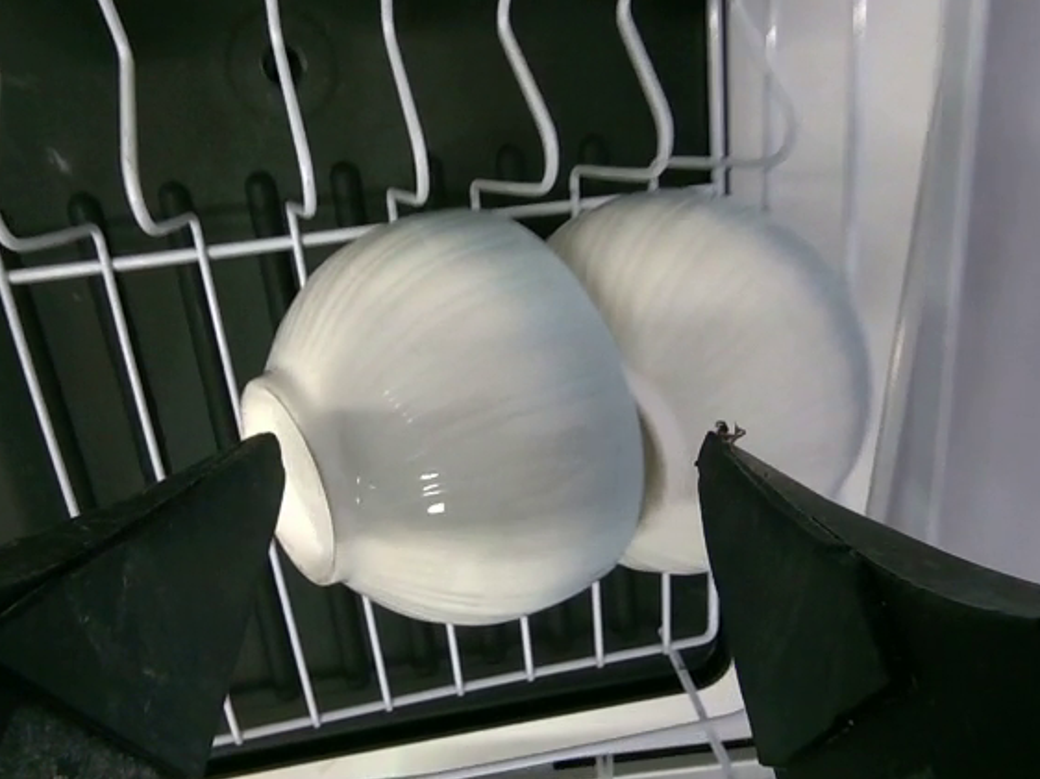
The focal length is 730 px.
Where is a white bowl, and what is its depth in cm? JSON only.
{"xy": [443, 395], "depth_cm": 15.9}
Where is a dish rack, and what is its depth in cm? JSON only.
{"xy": [84, 348], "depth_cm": 25.7}
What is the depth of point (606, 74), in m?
0.257
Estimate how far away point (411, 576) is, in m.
0.171
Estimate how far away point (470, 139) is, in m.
0.260
